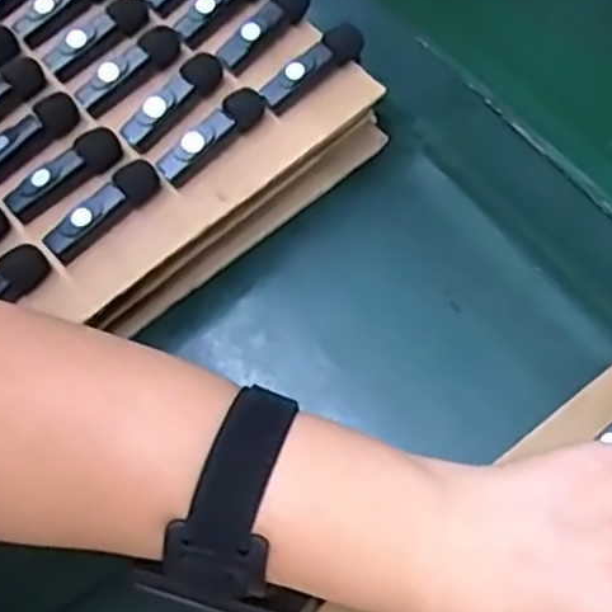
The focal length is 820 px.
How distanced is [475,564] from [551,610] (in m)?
0.028

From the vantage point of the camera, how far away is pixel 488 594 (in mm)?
259

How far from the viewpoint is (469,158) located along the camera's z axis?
1.518ft

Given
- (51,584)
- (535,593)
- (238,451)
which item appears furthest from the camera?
(51,584)

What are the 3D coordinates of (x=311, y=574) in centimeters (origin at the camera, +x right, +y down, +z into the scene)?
(0.3, 9.0, 27.7)

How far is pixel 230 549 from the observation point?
27.6cm

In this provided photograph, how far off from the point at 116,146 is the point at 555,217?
9.42 inches

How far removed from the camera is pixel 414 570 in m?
0.267

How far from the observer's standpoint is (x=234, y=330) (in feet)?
1.469

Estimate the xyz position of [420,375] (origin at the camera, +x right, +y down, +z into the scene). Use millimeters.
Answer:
(60, 36, 418)

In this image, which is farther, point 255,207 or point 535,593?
point 255,207

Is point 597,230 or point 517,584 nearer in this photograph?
point 517,584

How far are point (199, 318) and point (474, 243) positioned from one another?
0.509ft

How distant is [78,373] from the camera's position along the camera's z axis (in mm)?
286

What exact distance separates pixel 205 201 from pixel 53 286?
0.087 m

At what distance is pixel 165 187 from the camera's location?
0.441 meters

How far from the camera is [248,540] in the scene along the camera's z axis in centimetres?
27.5

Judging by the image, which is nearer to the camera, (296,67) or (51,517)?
(51,517)

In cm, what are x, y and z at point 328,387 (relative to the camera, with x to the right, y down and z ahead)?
(1.3, 4.2, 42.2)

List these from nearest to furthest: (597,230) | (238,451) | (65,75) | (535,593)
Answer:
(535,593) < (238,451) < (597,230) < (65,75)

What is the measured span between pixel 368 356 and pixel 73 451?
7.27 inches

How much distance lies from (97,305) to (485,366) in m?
0.196

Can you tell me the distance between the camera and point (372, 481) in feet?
0.913
